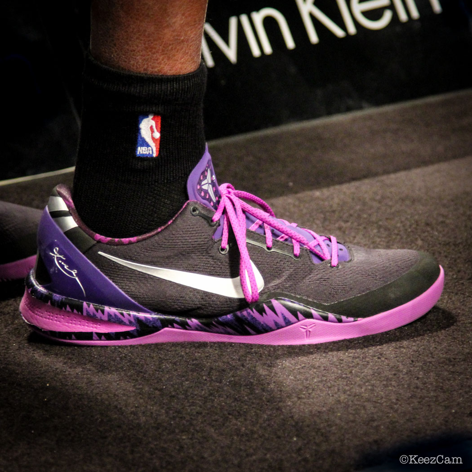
So how far is the pink midsole at (279, 335) from the black ankle sock at (126, 152), in centimetres? Round it. -> 18 cm
Looking at this photo, what's the depth of the black ankle sock, in centimetres? Round it. -> 53 cm
How far off is the shoe tongue from whoever took this picture, in centimetres? Round it. -> 56 cm
Let me know the depth of the silver nike swoosh. [centimetres] Round it. -> 56 cm
